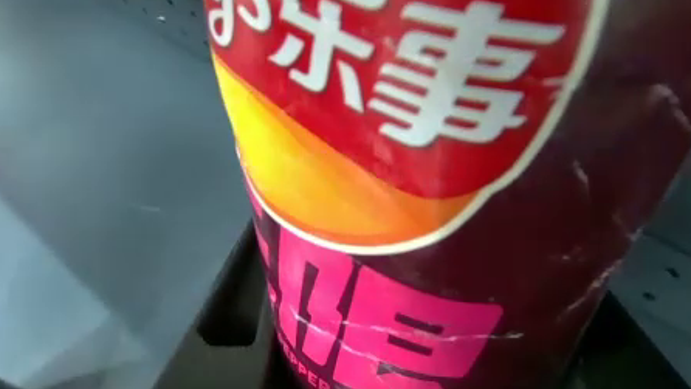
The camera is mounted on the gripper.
Say the depth of point 44,337. Measure in centimetres. Round it. 26cm
Say the depth of point 39,25. Measure in centimetres. Round it. 44cm
Say the depth of point 55,172. Measure in centimetres. Round it. 33cm
Say the depth of point 140,134. Measure in centimetres. Round it. 35cm
Say the depth of point 6,237. Measure in centimetres. Round it. 31cm
Say the depth of point 36,312. Measure in centimetres. Round it. 27cm
What's the distance from my viewpoint to point 16,349? Measure in centimetres. Round it. 26cm
